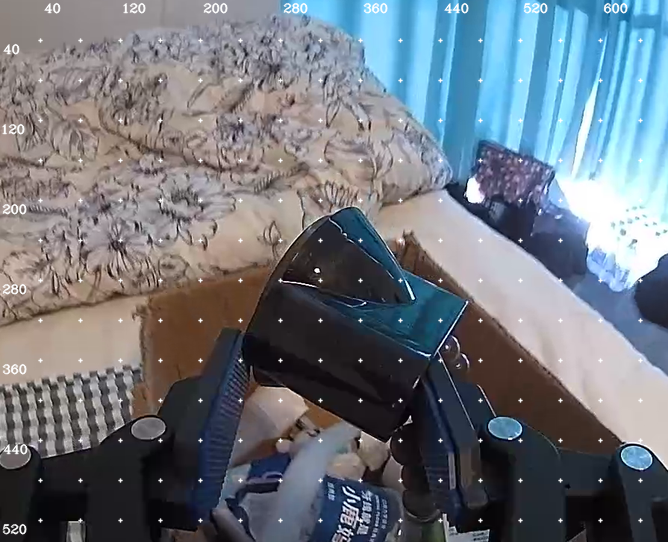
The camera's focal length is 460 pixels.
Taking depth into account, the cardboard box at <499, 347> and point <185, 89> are 62 cm apart.
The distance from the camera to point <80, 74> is 68 cm.
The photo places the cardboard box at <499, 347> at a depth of 30 cm.
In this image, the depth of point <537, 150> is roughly 201 cm.
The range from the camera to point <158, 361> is 29 cm.
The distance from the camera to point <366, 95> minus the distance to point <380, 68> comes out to -73 cm.
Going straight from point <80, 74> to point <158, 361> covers 66 cm.
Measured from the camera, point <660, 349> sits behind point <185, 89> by 62 cm.
